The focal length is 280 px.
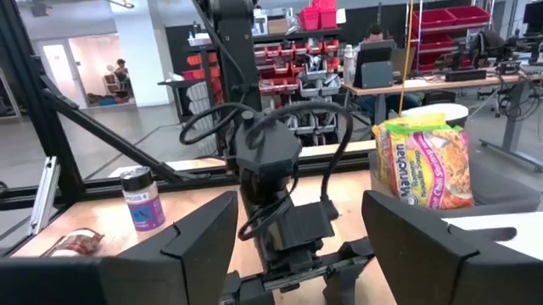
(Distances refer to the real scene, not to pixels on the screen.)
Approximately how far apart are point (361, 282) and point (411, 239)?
0.279 metres

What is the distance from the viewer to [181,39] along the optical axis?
14.925ft

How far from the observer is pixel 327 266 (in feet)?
0.887

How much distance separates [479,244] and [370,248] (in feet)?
0.792

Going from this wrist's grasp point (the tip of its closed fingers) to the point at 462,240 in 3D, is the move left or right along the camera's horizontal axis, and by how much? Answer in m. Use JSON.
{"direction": "right", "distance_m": 0.034}

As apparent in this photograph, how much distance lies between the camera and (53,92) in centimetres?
51.1

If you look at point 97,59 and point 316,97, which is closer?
point 316,97

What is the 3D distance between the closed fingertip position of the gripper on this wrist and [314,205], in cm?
14.3

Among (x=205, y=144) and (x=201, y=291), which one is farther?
(x=205, y=144)

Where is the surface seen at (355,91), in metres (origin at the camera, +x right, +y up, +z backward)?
(0.622, 0.467, -2.055)

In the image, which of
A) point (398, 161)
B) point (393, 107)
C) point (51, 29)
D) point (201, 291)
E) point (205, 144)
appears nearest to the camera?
point (201, 291)

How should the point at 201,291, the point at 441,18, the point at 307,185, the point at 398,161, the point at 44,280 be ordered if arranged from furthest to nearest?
the point at 441,18
the point at 307,185
the point at 398,161
the point at 201,291
the point at 44,280

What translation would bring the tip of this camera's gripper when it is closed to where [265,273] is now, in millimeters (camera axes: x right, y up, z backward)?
(-17, -95, -151)

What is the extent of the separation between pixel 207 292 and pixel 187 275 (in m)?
0.016

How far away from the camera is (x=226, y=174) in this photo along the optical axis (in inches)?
23.44

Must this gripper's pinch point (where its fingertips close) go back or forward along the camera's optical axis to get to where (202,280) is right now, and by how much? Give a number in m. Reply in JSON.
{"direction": "back", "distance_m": 0.040}

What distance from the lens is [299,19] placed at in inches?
81.80

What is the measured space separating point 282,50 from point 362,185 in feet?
5.703

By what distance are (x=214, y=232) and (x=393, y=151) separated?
395mm

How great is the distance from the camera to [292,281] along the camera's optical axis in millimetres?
260

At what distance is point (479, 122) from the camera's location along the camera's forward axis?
131.40 inches

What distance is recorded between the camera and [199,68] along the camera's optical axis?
2.881 meters

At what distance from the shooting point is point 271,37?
203.6 cm

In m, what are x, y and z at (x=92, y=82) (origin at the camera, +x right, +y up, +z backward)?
(-3.318, 1.320, -5.007)

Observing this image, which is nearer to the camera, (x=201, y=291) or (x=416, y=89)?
(x=201, y=291)

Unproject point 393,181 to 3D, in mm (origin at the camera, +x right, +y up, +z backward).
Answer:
(182, -42, -414)

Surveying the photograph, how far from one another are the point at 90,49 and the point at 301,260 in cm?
597.0
